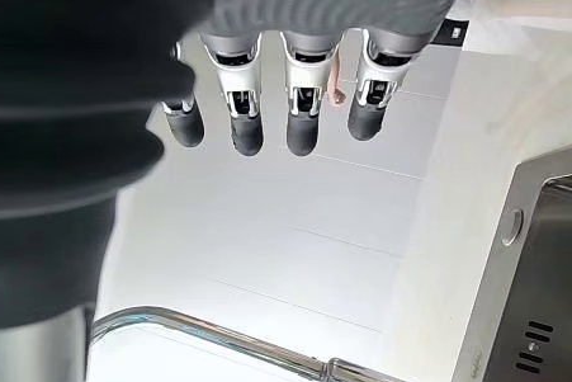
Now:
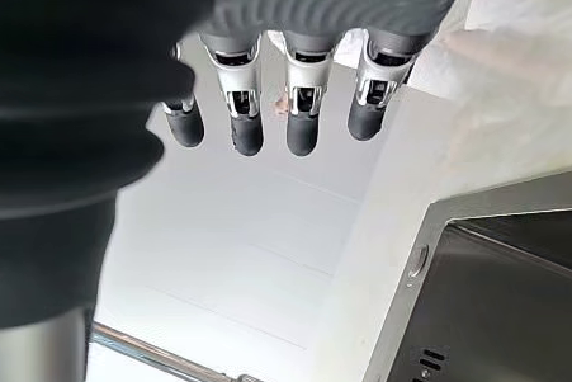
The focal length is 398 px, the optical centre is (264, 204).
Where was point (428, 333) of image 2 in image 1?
[531, 304]
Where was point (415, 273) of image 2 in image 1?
[510, 241]
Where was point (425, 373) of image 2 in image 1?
[532, 346]
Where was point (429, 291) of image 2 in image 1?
[528, 260]
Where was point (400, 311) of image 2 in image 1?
[495, 283]
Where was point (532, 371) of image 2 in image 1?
out of view
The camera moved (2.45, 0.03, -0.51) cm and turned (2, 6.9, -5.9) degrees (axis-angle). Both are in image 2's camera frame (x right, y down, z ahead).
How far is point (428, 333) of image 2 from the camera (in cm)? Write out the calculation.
In image 1: (531, 304)
Lens distortion: small
With the camera's turn undone = (531, 304) rotated by (-2, -6.9, 5.9) degrees = (457, 335)
Parallax in x = 457 - 428 = 29 px
Pixels from centre = 457 - 264 = 193 px
Depth = (focal length * move right - pixels from centre * move ahead) / parallax = (398 * 2.45 - 193 * (-0.51)) / 29 = (975.1 - (-98.43)) / 29 = 1073.53 / 29 = 37.0 cm
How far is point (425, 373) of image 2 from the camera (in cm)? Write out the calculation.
In image 1: (532, 346)
Lens distortion: small
With the camera's turn undone = (532, 346) rotated by (-2, -6.9, 5.9) degrees = (455, 375)
Parallax in x = 455 - 425 = 30 px
Pixels from centre = 455 - 264 = 191 px
Depth = (focal length * move right - pixels from centre * move ahead) / parallax = (398 * 2.45 - 191 * (-0.51)) / 30 = (975.1 - (-97.41)) / 30 = 1072.51 / 30 = 35.8 cm
